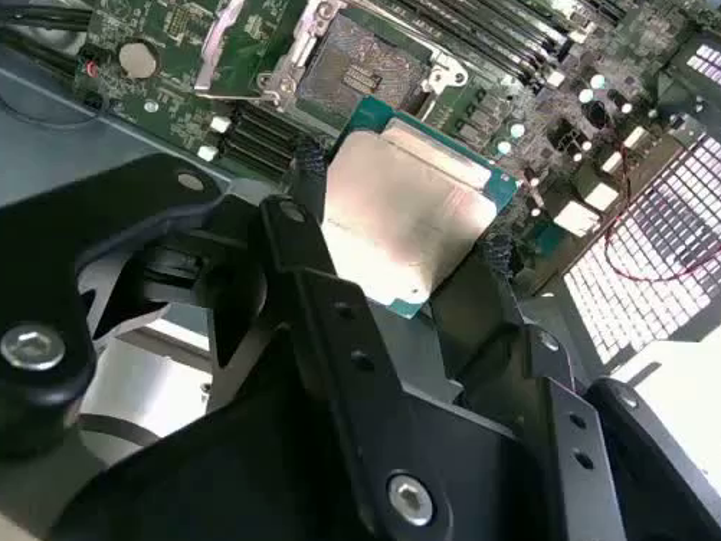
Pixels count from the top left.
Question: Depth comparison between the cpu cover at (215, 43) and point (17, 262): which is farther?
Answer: the cpu cover at (215, 43)

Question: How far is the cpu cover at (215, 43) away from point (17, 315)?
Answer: That's roughly 223 millimetres.

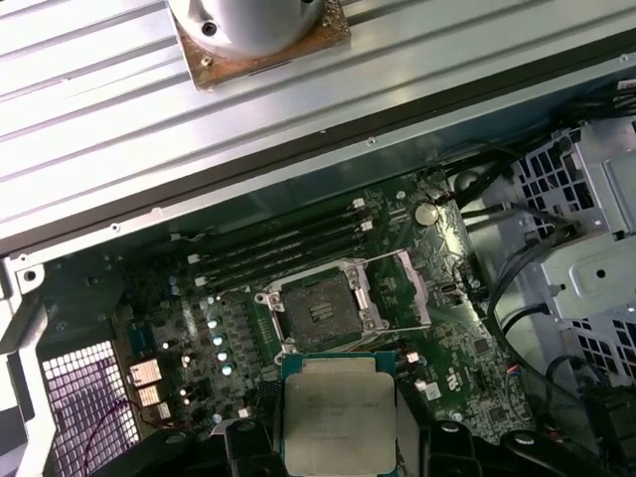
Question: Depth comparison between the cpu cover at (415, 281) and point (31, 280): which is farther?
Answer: the cpu cover at (415, 281)

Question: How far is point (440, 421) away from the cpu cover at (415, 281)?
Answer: That's roughly 179 millimetres.

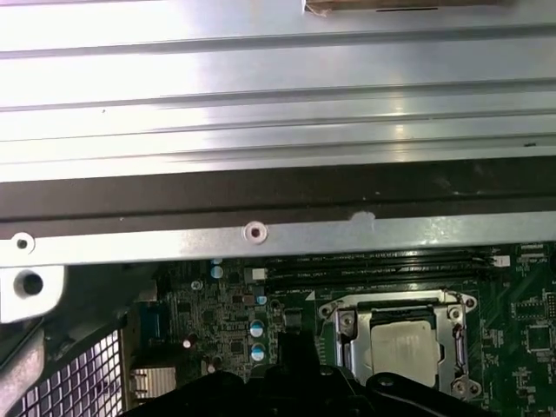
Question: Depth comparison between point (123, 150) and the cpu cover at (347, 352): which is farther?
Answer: point (123, 150)

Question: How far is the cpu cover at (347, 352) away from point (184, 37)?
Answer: That's roughly 241 millimetres.

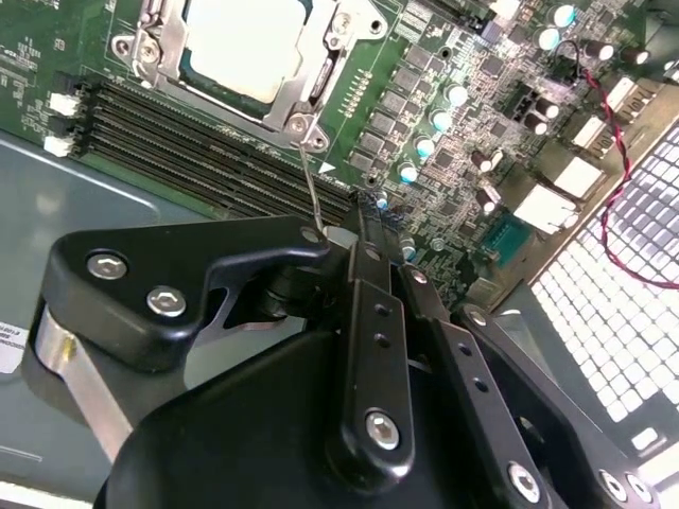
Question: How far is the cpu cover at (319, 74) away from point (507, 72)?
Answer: That's roughly 83 millimetres.

